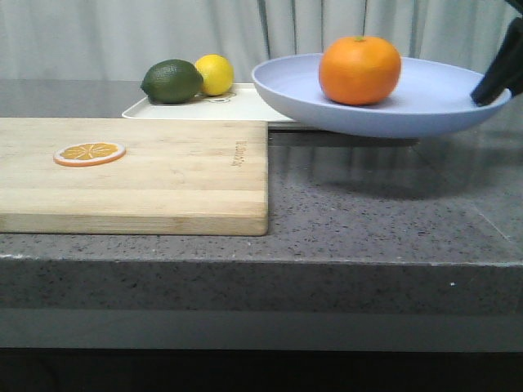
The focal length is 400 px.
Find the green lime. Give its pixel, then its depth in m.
(173, 81), 0.585 m
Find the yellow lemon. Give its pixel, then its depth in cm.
(217, 73), 64.0 cm
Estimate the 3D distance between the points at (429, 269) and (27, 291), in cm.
25.0
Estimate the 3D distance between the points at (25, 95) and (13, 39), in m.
0.110
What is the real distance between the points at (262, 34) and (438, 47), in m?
0.347
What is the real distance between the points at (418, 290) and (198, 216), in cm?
14.5
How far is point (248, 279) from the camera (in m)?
0.248
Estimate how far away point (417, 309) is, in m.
0.254
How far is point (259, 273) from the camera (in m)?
0.246
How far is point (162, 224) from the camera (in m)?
0.262
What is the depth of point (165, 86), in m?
0.584
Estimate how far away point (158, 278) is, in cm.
24.8
